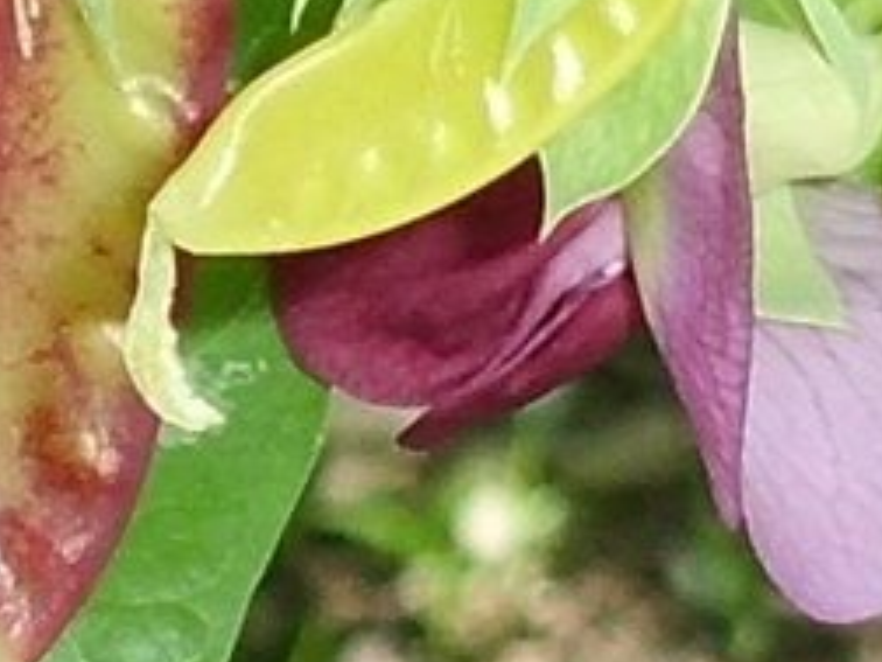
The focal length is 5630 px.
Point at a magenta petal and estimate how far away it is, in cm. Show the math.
Position in the image: (705, 274)
Endpoints: (733, 29), (733, 527)
Apparent size = 527 − 29 = 498 px
Actual size ≈ 2.1 cm
Distance from the camera = focal length × actual size / apparent size = 5630 × 2.1 / 498 = 23.7 cm
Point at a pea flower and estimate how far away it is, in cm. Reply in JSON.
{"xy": [736, 369], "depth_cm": 23.5}
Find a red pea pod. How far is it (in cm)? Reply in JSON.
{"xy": [50, 271], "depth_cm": 24.5}
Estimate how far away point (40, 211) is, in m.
0.245
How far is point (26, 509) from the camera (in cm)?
24.7
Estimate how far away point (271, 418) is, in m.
0.272
